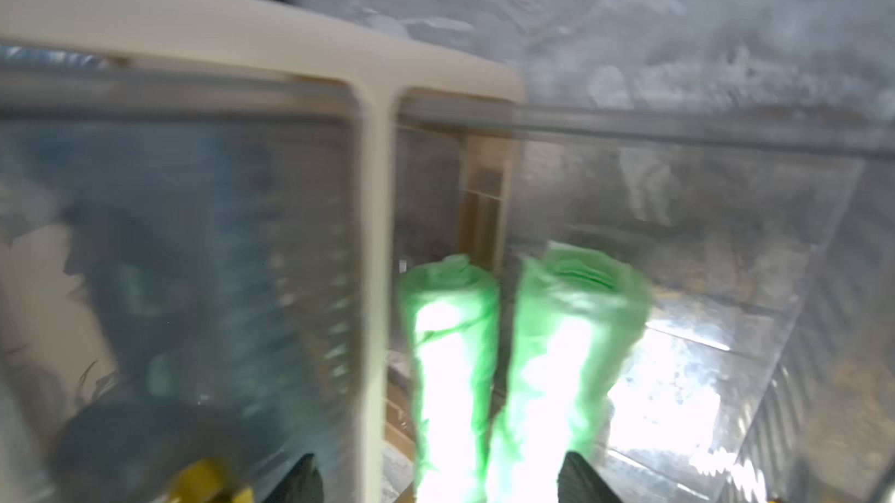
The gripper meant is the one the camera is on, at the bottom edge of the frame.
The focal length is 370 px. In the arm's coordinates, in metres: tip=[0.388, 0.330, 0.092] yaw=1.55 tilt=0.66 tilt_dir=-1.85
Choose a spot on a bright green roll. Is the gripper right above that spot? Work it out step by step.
Bright green roll: at (446, 292)
Going straight down, the gripper lands at: (516, 395)
Gap right in the picture ≈ -0.027 m
Gap up in the picture ≈ 0.029 m
Picture right, in the arm's axes = (cos(yaw), sin(yaw)) = (cos(1.55), sin(1.55)) = (0.021, 1.000)
Picture up, in the arm's axes = (-sin(yaw), cos(yaw)) = (-1.000, 0.021)
Move = gap right × picture right + gap up × picture up = -0.027 × (0.021, 1.000) + 0.029 × (-1.000, 0.021) = (-0.030, -0.026) m
New position = tip + move = (0.388, 0.330) + (-0.030, -0.026) = (0.358, 0.304) m
Length of the move = √((-0.030)² + (-0.026)²) = 0.040 m
Lined up (within 0.02 m)? 0.040 ≥ 0.02, so no
